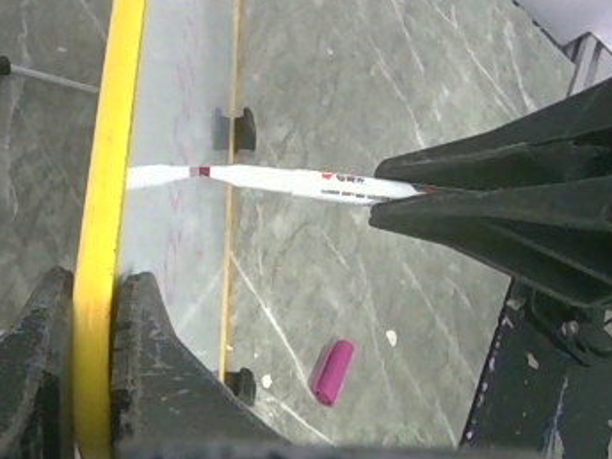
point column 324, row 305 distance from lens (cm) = 48.8
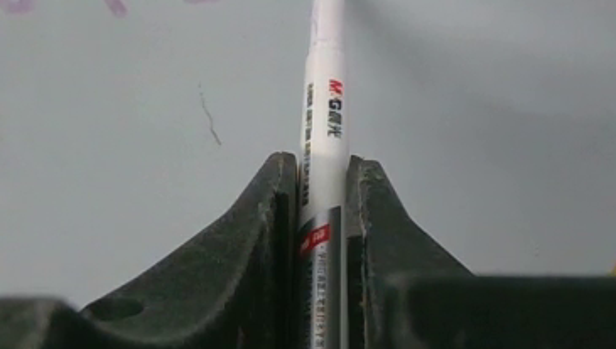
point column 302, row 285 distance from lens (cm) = 12.1
